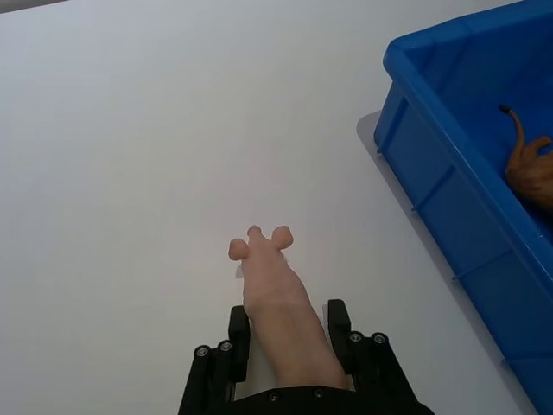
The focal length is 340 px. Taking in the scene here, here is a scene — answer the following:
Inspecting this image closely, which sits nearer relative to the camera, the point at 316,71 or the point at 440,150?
the point at 440,150

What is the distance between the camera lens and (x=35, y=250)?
0.635ft

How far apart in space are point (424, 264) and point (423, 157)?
6.2 centimetres

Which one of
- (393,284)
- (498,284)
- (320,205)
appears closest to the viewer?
(498,284)

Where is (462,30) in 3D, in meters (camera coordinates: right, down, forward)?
(0.099, -0.092, 0.181)

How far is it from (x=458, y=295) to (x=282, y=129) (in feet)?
0.491

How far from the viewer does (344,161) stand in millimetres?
227

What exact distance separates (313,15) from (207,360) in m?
0.277

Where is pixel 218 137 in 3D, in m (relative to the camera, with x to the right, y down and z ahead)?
(-0.041, -0.045, 0.233)

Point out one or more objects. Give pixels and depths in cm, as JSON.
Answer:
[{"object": "pink doll", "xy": [278, 305], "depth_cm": 15.6}]

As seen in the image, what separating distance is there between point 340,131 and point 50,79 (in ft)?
0.709

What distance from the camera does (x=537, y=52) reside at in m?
0.219

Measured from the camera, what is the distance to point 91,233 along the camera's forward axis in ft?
0.655

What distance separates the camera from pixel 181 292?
18.7 cm

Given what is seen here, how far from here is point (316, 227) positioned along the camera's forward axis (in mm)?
205

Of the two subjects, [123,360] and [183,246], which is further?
[183,246]

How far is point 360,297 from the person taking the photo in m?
0.187

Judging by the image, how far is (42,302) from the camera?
0.182 metres
